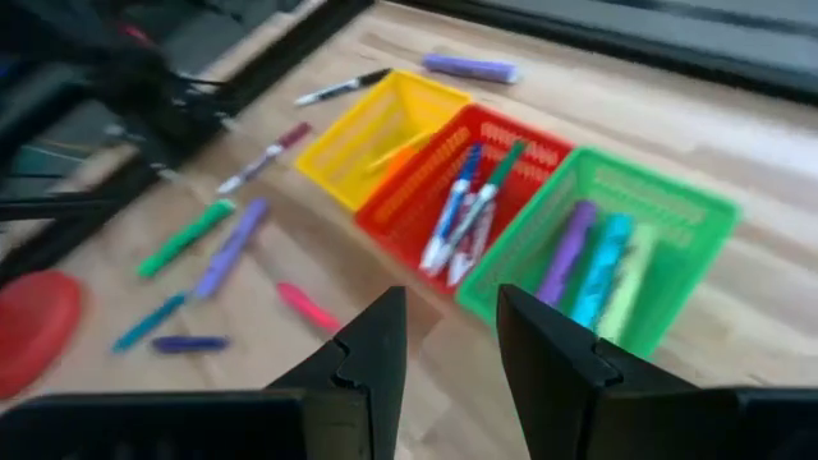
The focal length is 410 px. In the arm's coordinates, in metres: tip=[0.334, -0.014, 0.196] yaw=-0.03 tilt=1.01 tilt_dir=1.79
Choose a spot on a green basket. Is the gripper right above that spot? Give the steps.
Green basket: at (694, 217)
Where the gripper would land: (547, 426)
Offset right in the image ≈ 0.119 m
Offset up in the image ≈ 0.117 m
Image right, in the arm's axes = (cos(yaw), sin(yaw)) = (cos(-0.03), sin(-0.03)) = (1.000, -0.030)
Image up, in the arm's axes = (-sin(yaw), cos(yaw)) = (0.030, 1.000)
Move = offset right · image right + offset up · image up = 0.119 · (1.000, -0.030) + 0.117 · (0.030, 1.000) = (0.123, 0.113) m
New position = tip + move = (0.334, -0.014) + (0.123, 0.113) = (0.457, 0.099) m
Length of the move = √(0.123² + 0.113²) = 0.167 m
Lined up (within 0.02 m)? 0.167 ≥ 0.02, so no
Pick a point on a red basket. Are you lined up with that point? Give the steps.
Red basket: at (399, 215)
Where the gripper would land: (547, 426)
Offset right in the image ≈ -0.096 m
Offset up in the image ≈ 0.173 m
Image right, in the arm's axes = (cos(yaw), sin(yaw)) = (cos(-0.03), sin(-0.03)) = (1.000, -0.030)
Image up, in the arm's axes = (-sin(yaw), cos(yaw)) = (0.030, 1.000)
Move = offset right · image right + offset up · image up = -0.096 · (1.000, -0.030) + 0.173 · (0.030, 1.000) = (-0.091, 0.176) m
New position = tip + move = (0.334, -0.014) + (-0.091, 0.176) = (0.243, 0.162) m
Length of the move = √((-0.091)² + 0.176²) = 0.198 m
Lined up (within 0.02 m)? 0.198 ≥ 0.02, so no
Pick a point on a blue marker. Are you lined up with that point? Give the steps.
Blue marker: at (462, 185)
Where the gripper would land: (547, 426)
Offset right in the image ≈ -0.038 m
Offset up in the image ≈ 0.192 m
Image right, in the arm's axes = (cos(yaw), sin(yaw)) = (cos(-0.03), sin(-0.03)) = (1.000, -0.030)
Image up, in the arm's axes = (-sin(yaw), cos(yaw)) = (0.030, 1.000)
Move = offset right · image right + offset up · image up = -0.038 · (1.000, -0.030) + 0.192 · (0.030, 1.000) = (-0.032, 0.193) m
New position = tip + move = (0.334, -0.014) + (-0.032, 0.193) = (0.302, 0.179) m
Length of the move = √((-0.032)² + 0.193²) = 0.196 m
Lined up (within 0.02 m)? 0.196 ≥ 0.02, so no
